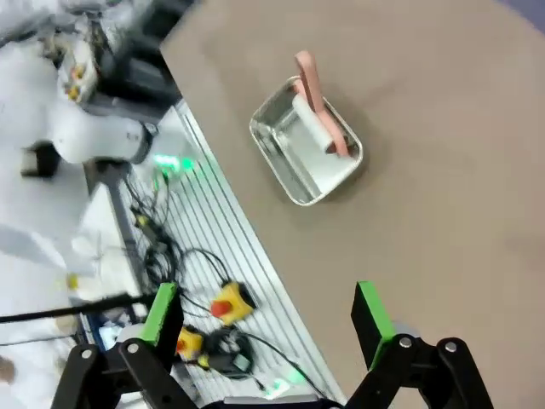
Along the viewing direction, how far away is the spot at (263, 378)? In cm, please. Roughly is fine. 69 cm
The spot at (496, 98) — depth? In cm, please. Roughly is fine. 33 cm
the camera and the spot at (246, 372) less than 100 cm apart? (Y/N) Y
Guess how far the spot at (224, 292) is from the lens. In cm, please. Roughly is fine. 70 cm
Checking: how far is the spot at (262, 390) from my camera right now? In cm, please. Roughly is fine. 65 cm
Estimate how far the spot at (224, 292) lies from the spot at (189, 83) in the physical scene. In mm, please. 503 mm
